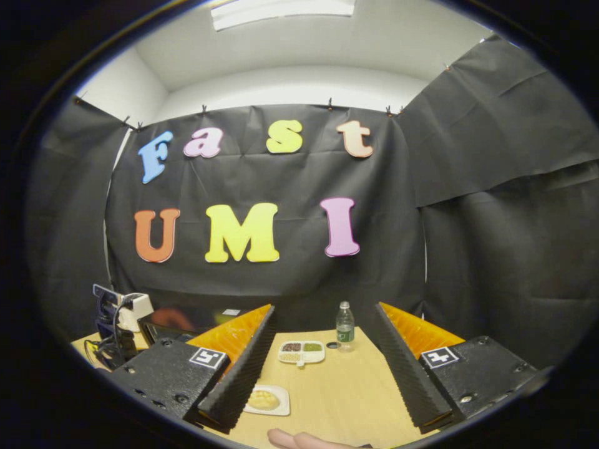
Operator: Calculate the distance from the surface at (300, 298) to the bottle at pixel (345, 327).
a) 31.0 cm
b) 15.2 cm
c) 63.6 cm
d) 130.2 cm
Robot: a
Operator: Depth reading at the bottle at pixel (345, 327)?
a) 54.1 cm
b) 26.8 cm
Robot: a
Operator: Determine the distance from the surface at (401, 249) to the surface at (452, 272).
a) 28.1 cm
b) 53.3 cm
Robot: a
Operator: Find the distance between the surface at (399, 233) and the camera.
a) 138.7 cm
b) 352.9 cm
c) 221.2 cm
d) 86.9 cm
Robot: d
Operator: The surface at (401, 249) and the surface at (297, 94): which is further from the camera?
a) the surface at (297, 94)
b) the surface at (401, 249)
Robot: a
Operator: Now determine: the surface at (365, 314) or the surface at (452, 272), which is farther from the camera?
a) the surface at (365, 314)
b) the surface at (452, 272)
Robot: a
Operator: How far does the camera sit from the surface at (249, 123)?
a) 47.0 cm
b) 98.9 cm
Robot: b
